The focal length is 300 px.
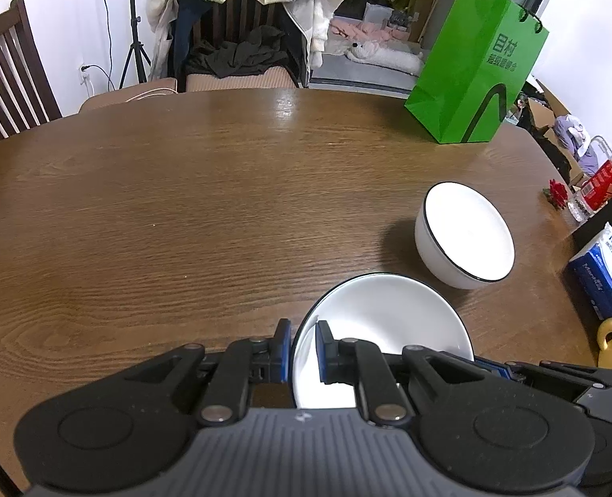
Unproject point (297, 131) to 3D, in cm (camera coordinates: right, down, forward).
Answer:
(-1.1, -15.3, 36.8)

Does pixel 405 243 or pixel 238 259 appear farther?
pixel 405 243

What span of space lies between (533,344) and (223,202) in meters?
0.40

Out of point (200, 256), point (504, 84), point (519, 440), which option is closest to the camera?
point (519, 440)

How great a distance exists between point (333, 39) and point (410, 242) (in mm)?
2786

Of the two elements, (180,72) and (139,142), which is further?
(180,72)

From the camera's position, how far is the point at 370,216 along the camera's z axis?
31.6cm

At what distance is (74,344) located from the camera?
189 millimetres

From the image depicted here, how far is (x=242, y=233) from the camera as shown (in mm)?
276

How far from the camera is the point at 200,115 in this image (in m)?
0.36

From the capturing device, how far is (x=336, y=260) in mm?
280

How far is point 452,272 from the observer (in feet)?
0.79

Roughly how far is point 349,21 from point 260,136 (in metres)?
3.28

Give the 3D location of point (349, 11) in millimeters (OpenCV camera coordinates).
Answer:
(496, -2725, 2586)

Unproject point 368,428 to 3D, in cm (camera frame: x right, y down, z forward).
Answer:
(1.3, 3.8, 5.4)

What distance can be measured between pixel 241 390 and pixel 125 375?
0.117 feet

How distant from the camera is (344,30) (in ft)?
7.78

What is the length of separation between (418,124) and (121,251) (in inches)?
18.24

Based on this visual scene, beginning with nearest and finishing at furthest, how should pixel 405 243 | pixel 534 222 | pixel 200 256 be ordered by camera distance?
pixel 200 256 < pixel 405 243 < pixel 534 222

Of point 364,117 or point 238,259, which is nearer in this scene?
point 238,259

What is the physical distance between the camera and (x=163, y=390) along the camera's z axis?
0.205 feet

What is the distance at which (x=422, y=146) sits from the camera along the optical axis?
16.16 inches

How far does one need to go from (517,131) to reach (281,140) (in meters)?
0.63
